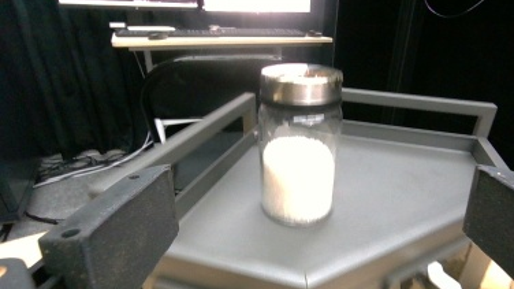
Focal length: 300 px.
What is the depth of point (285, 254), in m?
0.194
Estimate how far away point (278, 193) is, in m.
0.209
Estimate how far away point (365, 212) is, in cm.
23.0
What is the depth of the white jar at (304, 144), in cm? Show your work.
Physical span ≈ 5.4 cm
Endpoints: (260, 144), (338, 144)
Apparent span = 338 - 260 = 78 px
Depth = focal length * physical span / apparent span = 300 * 5.4 / 78 = 20.8 cm
